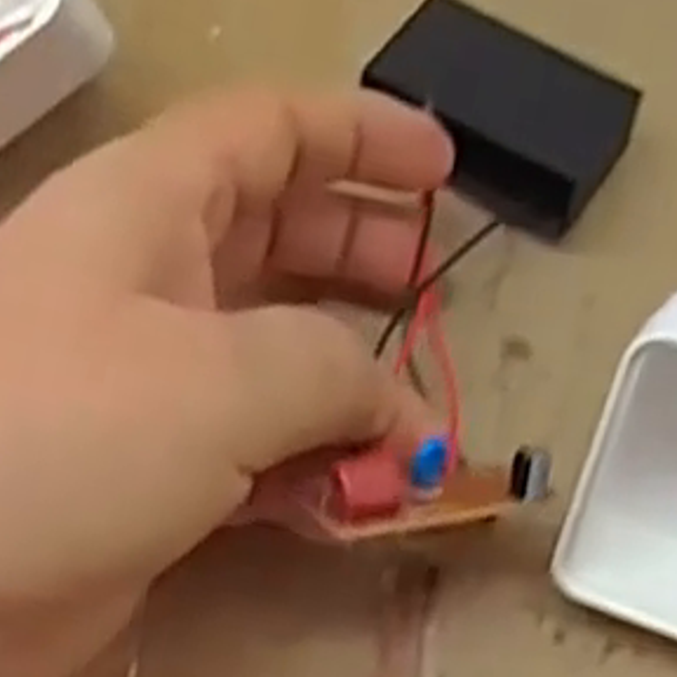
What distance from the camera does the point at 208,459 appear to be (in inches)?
8.33

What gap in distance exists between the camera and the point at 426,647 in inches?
10.74

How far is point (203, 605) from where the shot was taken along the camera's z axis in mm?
278

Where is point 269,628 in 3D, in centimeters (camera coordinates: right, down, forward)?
(-1.3, 5.4, 27.6)

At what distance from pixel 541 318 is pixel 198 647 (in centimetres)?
9.3

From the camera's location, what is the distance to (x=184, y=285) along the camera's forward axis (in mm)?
232

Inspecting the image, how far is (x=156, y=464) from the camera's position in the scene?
20.7 cm

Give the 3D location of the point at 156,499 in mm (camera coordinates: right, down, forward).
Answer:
(-25, 22, 209)

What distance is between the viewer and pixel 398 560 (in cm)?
27.9

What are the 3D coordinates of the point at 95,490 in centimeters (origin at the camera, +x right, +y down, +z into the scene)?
(-3.3, 2.1, 20.4)

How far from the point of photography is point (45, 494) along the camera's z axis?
0.201 metres

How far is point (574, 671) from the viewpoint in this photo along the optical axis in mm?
270

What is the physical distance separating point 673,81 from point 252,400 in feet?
0.473

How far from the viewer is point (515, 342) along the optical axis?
0.971 ft
